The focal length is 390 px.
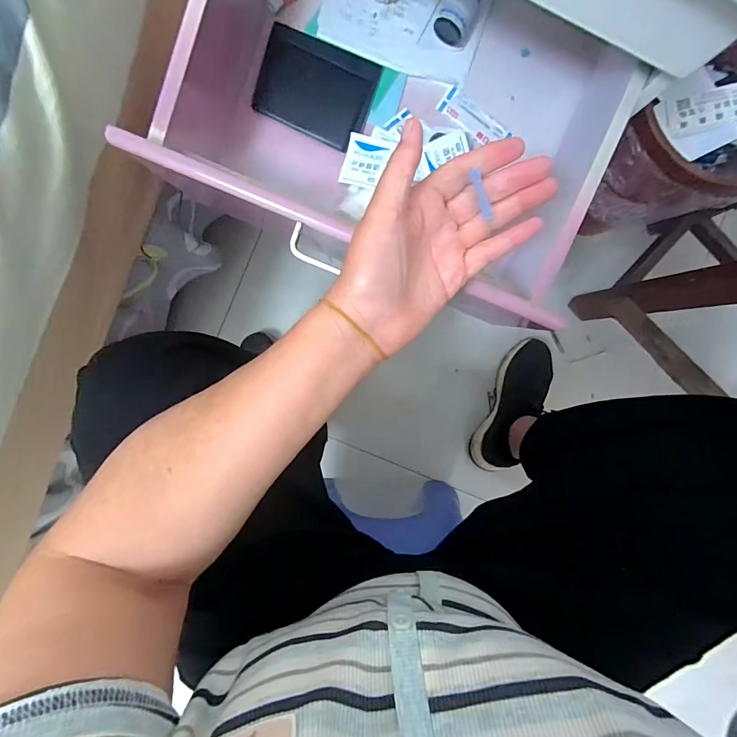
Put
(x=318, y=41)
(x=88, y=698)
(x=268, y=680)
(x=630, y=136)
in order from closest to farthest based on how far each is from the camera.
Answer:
(x=88, y=698) < (x=268, y=680) < (x=318, y=41) < (x=630, y=136)

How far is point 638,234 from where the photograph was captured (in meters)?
0.703

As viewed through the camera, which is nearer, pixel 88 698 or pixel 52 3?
pixel 88 698

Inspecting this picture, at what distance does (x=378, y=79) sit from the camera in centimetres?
39.2

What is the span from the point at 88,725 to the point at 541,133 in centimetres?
55.8

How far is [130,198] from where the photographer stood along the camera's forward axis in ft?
1.233

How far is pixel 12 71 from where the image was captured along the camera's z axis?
248mm

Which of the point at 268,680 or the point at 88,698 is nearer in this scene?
the point at 88,698

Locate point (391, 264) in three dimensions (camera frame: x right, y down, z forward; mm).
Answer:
(12, -58, 215)

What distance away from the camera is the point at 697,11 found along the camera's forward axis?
9.55 inches

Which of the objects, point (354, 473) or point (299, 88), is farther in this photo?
point (354, 473)

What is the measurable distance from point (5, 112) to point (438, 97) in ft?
1.170

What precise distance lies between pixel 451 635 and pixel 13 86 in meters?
0.432

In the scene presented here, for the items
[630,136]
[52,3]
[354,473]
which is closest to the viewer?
[52,3]

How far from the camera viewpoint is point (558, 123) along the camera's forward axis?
0.409 m

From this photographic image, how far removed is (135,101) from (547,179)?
1.116ft

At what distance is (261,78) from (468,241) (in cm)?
29.8

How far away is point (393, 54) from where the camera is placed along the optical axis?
15.28 inches

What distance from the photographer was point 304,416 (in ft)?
0.761

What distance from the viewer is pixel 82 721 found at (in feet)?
0.519

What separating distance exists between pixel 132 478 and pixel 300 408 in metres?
0.101

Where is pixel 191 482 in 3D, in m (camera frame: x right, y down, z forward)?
(-0.099, 0.064, 0.218)

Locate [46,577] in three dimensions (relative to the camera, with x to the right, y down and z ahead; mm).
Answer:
(-164, 107, 198)
